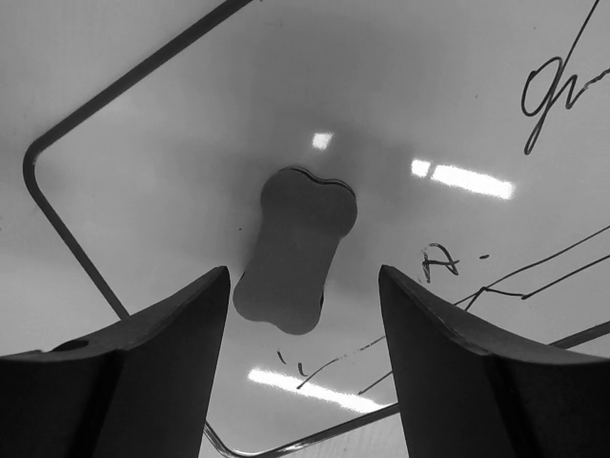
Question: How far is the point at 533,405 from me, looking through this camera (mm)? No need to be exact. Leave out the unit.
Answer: 53

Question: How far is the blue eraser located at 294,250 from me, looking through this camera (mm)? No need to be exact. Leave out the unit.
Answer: 169

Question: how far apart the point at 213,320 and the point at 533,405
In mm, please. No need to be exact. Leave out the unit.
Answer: 101

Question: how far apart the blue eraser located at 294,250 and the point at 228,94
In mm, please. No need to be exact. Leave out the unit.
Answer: 76

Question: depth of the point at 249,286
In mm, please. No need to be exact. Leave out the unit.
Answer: 173

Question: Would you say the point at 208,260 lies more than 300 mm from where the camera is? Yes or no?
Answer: no

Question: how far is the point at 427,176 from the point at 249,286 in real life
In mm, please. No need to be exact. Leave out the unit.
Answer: 95

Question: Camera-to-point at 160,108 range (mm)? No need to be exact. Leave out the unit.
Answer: 171

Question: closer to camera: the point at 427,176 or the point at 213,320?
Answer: point at 213,320

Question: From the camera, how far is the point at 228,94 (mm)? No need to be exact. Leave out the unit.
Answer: 166

